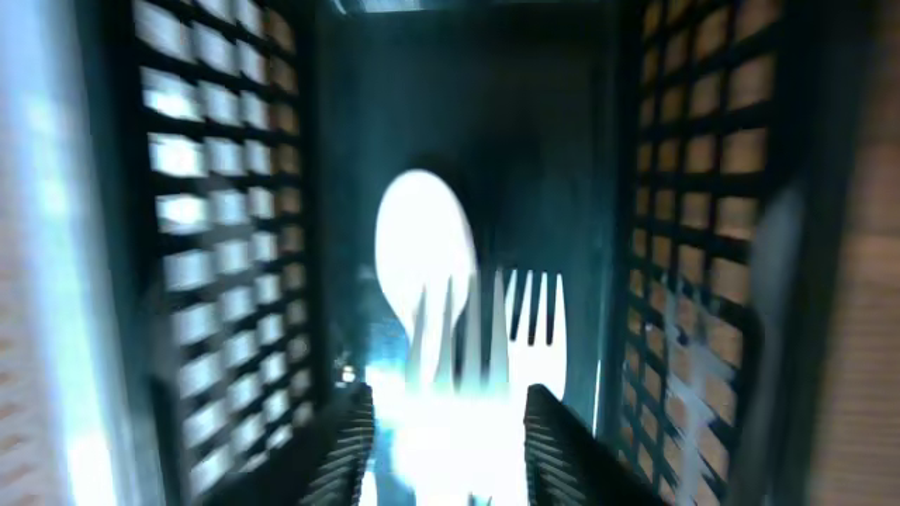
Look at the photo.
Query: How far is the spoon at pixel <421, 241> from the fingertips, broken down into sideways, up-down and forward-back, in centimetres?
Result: 0.9 cm to the left, then 0.9 cm up, then 7.2 cm forward
